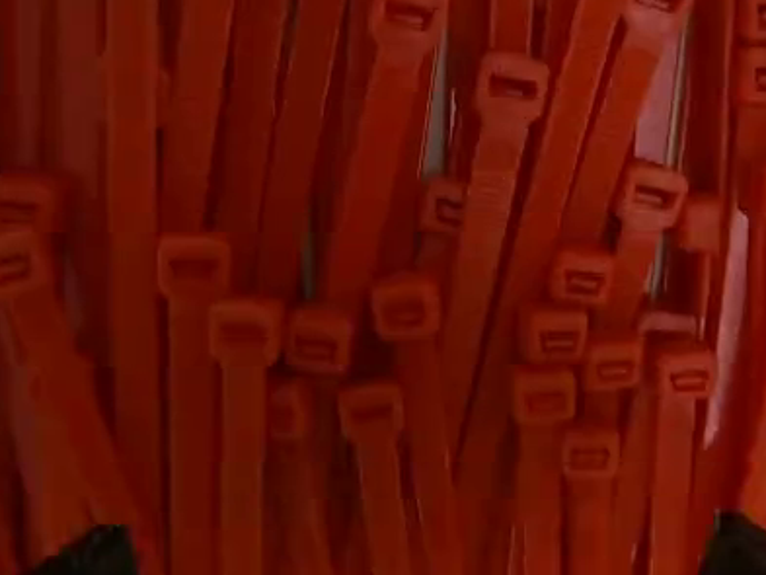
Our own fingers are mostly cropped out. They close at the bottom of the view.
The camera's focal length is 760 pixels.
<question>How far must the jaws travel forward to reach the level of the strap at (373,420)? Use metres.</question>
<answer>0.022</answer>
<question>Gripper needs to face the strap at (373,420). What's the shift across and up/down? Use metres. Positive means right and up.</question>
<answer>(-0.007, +0.005)</answer>
